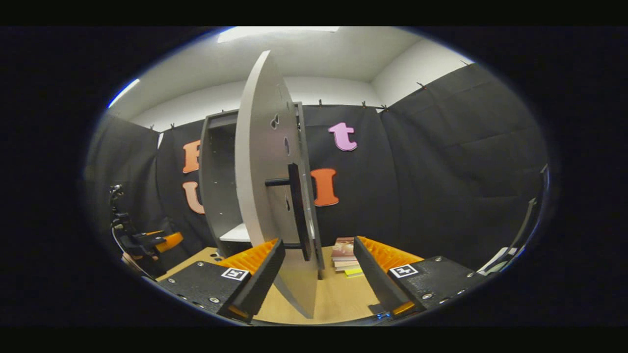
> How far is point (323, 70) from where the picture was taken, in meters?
1.607
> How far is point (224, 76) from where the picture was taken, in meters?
1.233
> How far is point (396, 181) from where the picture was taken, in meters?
1.122
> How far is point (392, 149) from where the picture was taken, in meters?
1.139
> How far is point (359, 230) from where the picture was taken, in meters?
1.058
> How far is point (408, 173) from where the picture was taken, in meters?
1.019
